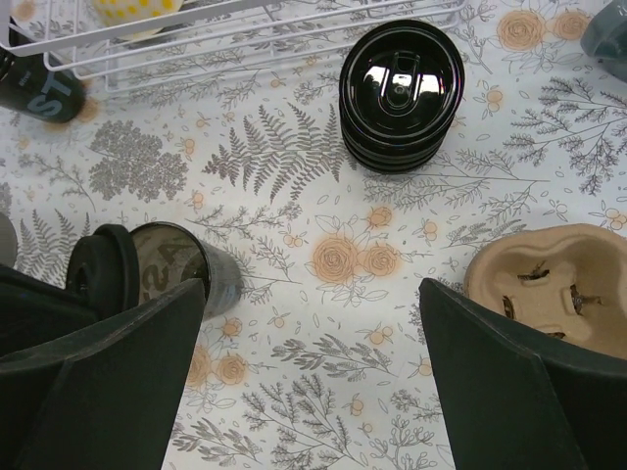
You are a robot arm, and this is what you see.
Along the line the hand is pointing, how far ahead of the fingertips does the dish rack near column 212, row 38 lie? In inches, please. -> Along where the gripper points, the separation between its tips and the dish rack near column 212, row 38 is 13.7 in.
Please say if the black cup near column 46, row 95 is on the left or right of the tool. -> To reach the black cup near column 46, row 95, the hand has to go left.
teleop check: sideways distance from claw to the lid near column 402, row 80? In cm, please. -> The left/right gap between the gripper fingers and the lid near column 402, row 80 measures 6.7 cm to the right.
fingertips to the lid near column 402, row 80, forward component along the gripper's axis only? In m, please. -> The approach depth from the fingertips to the lid near column 402, row 80 is about 0.198 m.
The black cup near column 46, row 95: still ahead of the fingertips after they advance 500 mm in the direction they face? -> no
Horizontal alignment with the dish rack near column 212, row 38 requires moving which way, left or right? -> Relative to the end effector, the dish rack near column 212, row 38 falls on the left.
